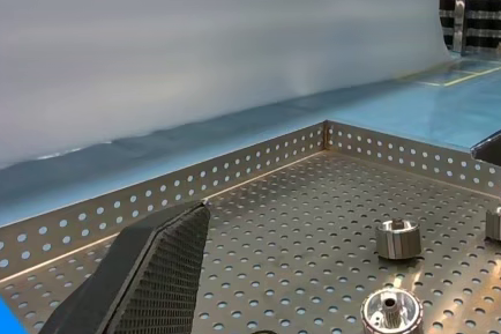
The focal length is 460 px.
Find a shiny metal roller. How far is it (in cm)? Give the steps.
Location: (397, 236)
Endpoints: (376, 239), (420, 239)
Size in the image = 420 − 376 = 44 px
Actual size ≈ 3.4 cm
Depth = focal length × actual size / size in the image = 460 × 3.4 / 44 = 35.5 cm
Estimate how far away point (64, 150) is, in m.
0.555
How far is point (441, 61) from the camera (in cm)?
109.9
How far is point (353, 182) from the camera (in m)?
0.484
